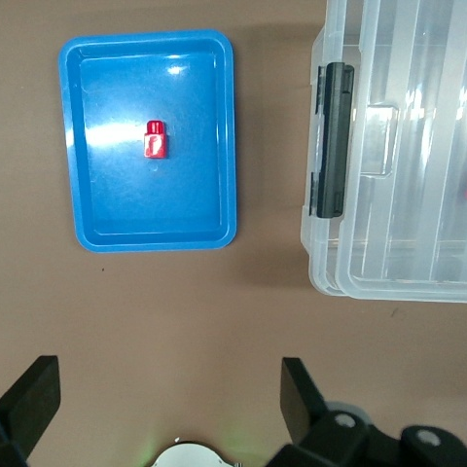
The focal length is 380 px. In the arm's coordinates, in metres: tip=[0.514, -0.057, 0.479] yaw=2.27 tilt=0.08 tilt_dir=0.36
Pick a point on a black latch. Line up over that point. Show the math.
Black latch: at (335, 141)
Going straight down, the gripper lands at: (195, 226)
Offset right in the picture: about 0.170 m
Offset up in the picture: about 0.122 m
Picture right, in the arm's axes = (cos(yaw), sin(yaw)) = (cos(2.27), sin(2.27)) = (-0.644, 0.765)
Picture up, in the arm's axes = (-sin(yaw), cos(yaw)) = (-0.765, -0.644)
Move = offset right * picture right + offset up * picture up = 0.170 * (-0.644, 0.765) + 0.122 * (-0.765, -0.644) = (-0.203, 0.051) m
Goal = tip + move = (0.514, -0.057) + (-0.203, 0.051) = (0.311, -0.006) m
Length of the move = sqrt((-0.203)^2 + 0.051^2) = 0.209 m
Lined up already (within 0.02 m)? 0.209 >= 0.02, so no
